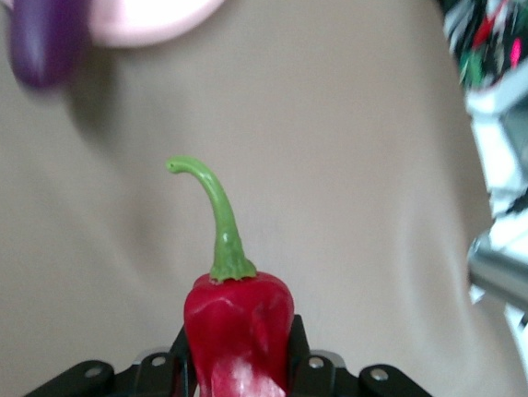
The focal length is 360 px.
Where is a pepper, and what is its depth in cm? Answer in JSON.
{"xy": [239, 342], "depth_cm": 11.7}
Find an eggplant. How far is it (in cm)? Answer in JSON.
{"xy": [48, 33], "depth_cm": 20.0}
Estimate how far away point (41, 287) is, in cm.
28.6
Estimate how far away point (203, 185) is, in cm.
14.5
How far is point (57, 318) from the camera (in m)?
0.295
